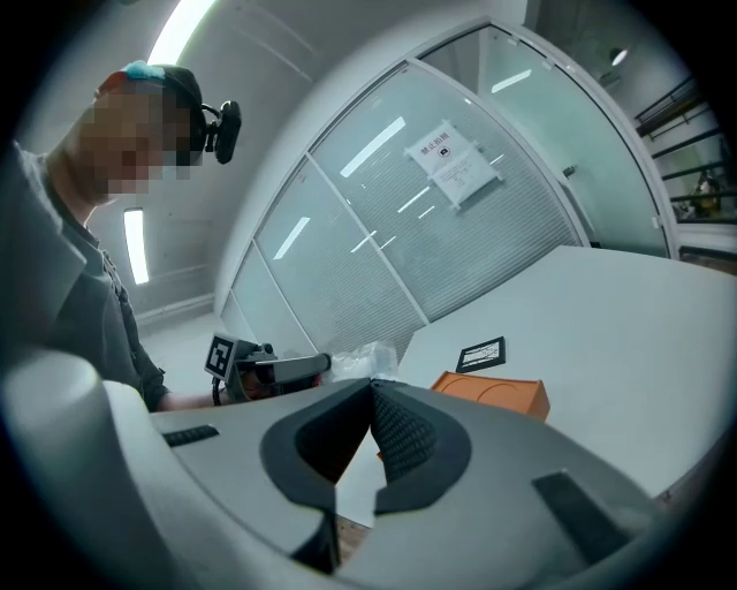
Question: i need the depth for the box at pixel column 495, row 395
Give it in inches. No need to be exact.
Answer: About 10 inches

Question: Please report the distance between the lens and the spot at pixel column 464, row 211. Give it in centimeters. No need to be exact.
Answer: About 86 centimeters

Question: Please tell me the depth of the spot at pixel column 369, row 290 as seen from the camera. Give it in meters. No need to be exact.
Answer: About 1.22 meters

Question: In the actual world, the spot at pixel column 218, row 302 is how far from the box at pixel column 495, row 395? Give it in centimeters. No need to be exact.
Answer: About 380 centimeters

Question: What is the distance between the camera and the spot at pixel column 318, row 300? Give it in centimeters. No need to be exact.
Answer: About 145 centimeters

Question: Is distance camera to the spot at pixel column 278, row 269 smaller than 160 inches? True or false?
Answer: True

